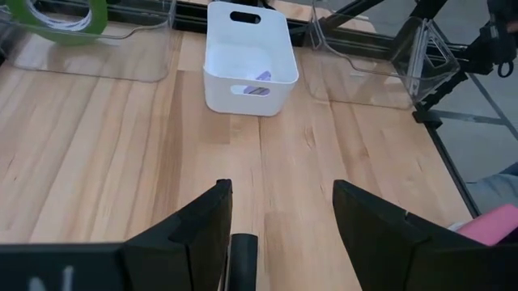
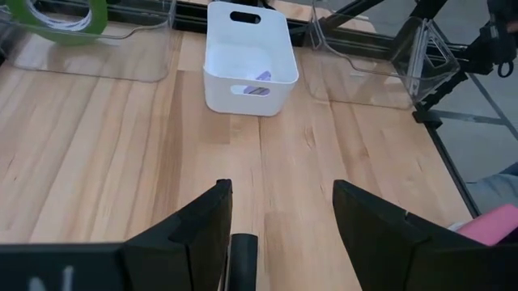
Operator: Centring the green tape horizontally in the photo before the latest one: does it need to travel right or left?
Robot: right
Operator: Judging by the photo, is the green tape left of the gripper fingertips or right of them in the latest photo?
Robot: left
